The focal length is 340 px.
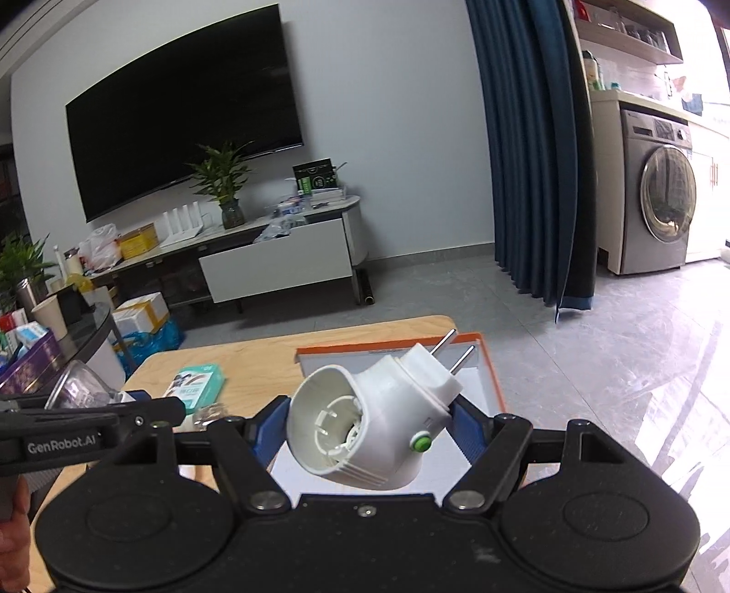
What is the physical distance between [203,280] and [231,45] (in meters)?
1.180

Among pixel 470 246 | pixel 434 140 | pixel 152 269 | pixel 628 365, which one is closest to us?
pixel 628 365

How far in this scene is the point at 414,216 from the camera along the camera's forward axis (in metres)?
1.716

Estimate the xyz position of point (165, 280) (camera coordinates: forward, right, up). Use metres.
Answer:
(1.450, -0.963, 0.089)

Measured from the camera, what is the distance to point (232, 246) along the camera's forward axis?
1361 mm

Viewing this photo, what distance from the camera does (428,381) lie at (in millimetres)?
115

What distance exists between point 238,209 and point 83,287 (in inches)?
35.05

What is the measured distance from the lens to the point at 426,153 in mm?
1567

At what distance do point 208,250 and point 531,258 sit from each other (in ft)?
4.473

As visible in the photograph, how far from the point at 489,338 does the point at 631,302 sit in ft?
2.360

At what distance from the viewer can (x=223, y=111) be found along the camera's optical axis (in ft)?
4.488

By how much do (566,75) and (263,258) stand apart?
1.258 meters

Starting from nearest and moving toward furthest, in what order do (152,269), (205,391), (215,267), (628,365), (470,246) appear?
(205,391)
(628,365)
(215,267)
(152,269)
(470,246)

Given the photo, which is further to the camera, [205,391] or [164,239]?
[164,239]

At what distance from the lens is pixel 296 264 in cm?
130.7

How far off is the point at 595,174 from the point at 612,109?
1.837ft

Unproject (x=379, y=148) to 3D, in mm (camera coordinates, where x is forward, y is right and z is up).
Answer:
(1560, 71, 723)

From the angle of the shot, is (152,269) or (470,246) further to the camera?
(470,246)

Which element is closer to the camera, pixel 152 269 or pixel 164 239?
pixel 152 269

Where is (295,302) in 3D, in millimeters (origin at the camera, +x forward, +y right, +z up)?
(1640, -336, -29)

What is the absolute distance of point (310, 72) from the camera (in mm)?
1383

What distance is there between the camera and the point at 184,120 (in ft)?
4.465

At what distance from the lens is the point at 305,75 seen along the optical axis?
4.553 ft
